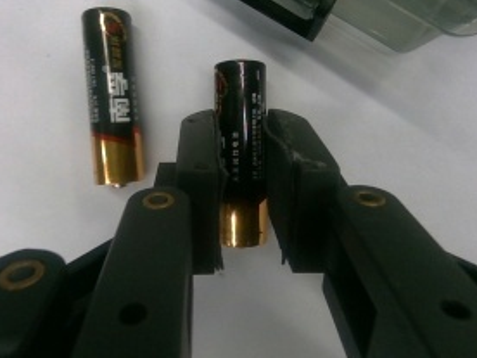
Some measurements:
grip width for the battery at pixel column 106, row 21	1.3 centimeters
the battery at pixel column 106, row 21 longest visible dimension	5.0 centimeters
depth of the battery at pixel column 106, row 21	10.2 centimeters
